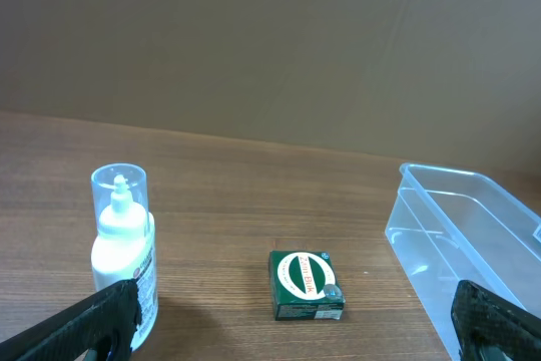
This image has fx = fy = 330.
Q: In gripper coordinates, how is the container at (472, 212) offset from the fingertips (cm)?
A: 23.2 centimetres right, 15.6 centimetres down, 30.2 centimetres forward
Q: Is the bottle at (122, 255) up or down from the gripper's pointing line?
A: Down
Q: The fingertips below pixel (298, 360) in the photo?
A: No
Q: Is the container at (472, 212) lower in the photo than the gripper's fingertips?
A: No
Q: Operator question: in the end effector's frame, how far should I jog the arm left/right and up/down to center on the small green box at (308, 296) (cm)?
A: 0.8 centimetres right, 14.6 centimetres down
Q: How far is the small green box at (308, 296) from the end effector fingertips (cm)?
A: ~20.5 centimetres
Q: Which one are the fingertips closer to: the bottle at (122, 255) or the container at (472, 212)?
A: The bottle
